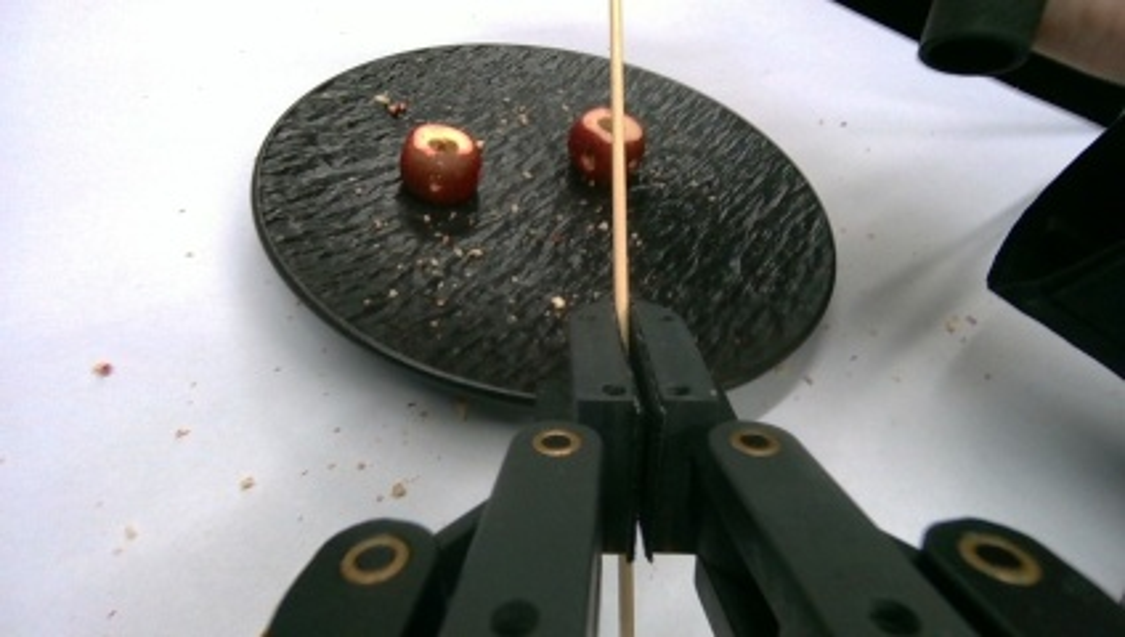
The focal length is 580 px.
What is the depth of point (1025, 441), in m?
0.19
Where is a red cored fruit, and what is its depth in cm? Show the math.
Pixel: (439, 160)
Edges: (401, 163), (481, 163)
Apparent span = 481 - 401 = 80 px
Actual span ≈ 2.8 cm
Depth = focal length * actual span / apparent span = 580 * 2.8 / 80 = 20.3 cm
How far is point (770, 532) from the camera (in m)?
0.06
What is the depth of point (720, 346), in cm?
17.5
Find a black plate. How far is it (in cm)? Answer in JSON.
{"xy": [436, 282], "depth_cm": 18.1}
